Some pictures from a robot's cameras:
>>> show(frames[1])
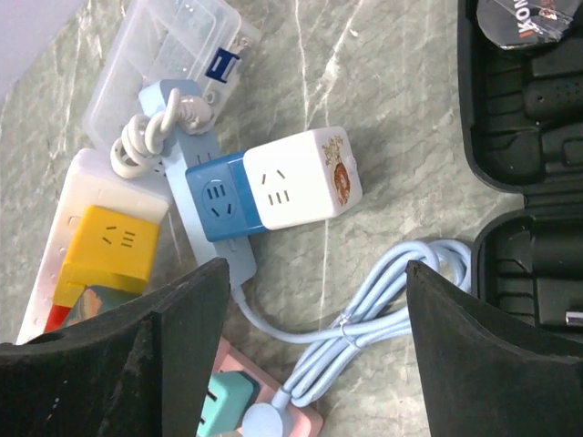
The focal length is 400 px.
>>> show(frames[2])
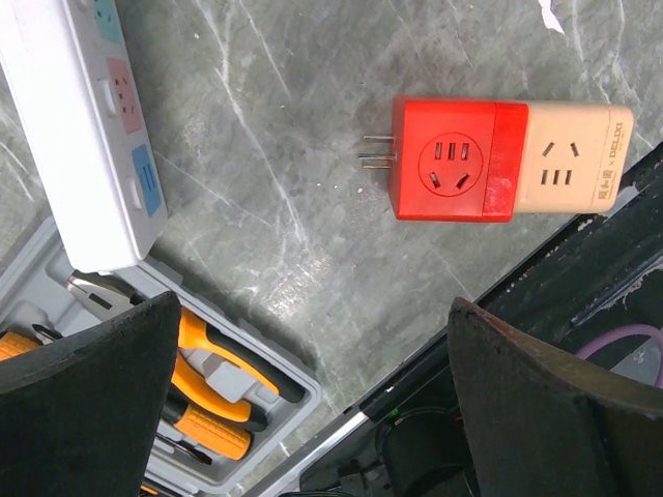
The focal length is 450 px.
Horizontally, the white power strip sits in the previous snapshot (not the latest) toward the left.
